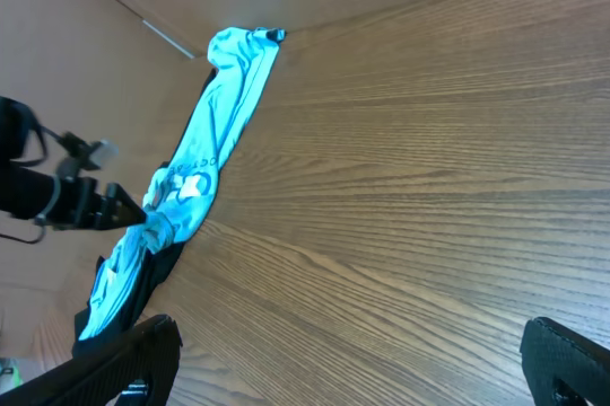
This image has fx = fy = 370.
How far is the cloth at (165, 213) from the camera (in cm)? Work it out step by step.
Real size: about 56.3 cm
Endpoints: (115, 317), (257, 29)
Apparent size = sqrt((257 - 115)^2 + (317 - 29)^2) = 321 px
Depth = focal length * real size / apparent size = 370 * 56.3 / 321 = 64.9 cm
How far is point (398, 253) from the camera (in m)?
0.366
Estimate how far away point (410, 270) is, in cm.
35.1
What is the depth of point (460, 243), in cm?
33.4
